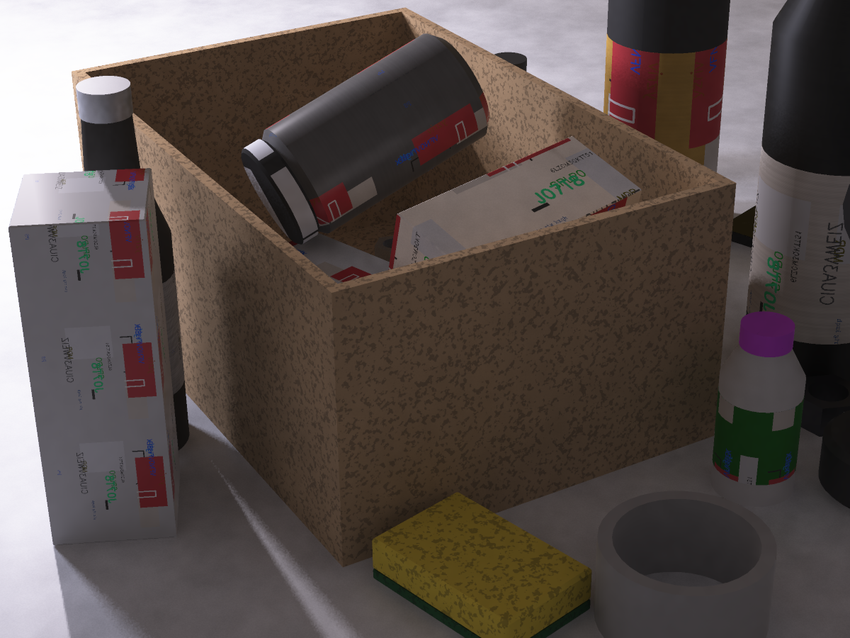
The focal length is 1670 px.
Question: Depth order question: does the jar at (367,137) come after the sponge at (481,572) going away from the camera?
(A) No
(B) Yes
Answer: (B)

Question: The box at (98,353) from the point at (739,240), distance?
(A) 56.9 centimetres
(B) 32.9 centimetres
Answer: (A)

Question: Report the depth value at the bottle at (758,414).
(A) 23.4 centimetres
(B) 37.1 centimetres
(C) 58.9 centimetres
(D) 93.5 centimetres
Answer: (D)

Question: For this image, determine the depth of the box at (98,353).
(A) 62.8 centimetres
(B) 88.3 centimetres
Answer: (B)

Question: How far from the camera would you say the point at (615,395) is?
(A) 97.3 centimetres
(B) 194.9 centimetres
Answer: (A)

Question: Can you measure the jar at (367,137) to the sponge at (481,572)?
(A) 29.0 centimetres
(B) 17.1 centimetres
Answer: (A)

